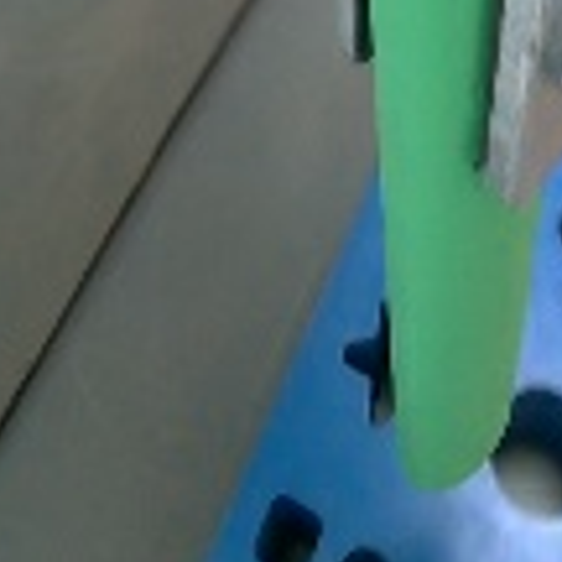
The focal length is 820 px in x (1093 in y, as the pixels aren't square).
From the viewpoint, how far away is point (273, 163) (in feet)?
1.471

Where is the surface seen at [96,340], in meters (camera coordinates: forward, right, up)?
(0.422, -0.090, -0.022)

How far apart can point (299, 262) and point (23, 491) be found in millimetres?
152

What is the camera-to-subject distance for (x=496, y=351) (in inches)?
7.48

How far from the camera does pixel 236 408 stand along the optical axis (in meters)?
0.398

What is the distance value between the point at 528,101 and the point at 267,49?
36.6cm

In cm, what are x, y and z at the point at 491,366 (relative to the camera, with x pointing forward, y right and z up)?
(19.4, 5.1, -1.6)

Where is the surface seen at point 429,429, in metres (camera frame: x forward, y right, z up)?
(0.212, 0.039, -0.029)

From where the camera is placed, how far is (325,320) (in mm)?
353

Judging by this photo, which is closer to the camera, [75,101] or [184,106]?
[75,101]

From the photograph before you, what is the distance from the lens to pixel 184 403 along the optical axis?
40.3cm

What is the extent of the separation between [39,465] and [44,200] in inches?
3.77

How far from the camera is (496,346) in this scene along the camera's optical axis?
18.8cm

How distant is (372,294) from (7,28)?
0.202 metres

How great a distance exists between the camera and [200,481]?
1.270 feet

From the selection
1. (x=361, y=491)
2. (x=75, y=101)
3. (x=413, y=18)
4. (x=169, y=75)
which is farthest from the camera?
(x=169, y=75)

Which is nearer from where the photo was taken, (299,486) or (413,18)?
(413,18)

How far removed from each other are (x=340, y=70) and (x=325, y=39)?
0.021 meters

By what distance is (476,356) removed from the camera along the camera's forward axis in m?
0.186

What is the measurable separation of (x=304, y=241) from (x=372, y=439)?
4.68 inches

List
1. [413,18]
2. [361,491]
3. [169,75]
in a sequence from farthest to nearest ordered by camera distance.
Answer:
[169,75] > [361,491] > [413,18]

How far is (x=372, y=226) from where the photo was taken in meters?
0.367

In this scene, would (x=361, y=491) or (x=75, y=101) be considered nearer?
(x=361, y=491)
